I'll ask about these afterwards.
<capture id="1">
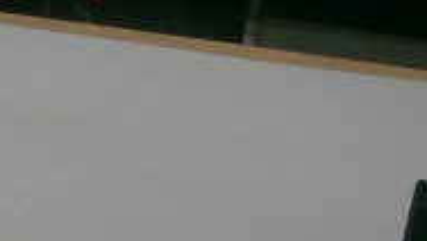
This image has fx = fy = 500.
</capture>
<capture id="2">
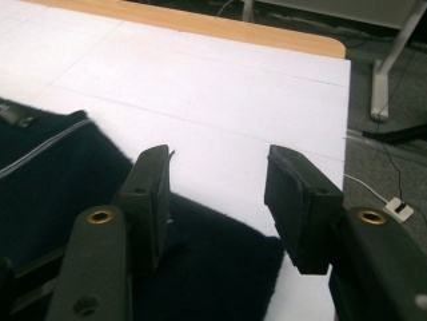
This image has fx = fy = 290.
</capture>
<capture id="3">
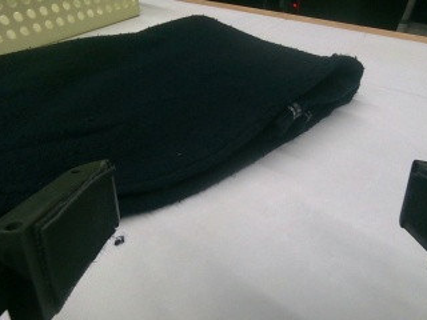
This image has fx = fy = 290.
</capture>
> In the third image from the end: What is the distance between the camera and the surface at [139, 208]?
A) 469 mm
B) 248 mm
B
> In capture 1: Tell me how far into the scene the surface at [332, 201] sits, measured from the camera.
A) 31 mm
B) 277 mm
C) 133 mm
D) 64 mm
B
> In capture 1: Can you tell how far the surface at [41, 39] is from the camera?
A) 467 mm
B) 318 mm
A
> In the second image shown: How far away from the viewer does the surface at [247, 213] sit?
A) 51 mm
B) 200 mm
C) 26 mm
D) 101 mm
B
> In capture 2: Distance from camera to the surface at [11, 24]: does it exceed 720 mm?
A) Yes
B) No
B
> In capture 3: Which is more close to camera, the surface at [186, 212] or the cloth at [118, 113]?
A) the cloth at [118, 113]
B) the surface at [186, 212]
B
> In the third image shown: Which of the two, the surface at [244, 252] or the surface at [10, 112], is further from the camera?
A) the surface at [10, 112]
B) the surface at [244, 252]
A
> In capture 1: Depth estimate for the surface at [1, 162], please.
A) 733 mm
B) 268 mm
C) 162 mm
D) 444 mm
B
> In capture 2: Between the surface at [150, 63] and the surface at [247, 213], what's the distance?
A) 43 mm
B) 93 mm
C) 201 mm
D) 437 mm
C
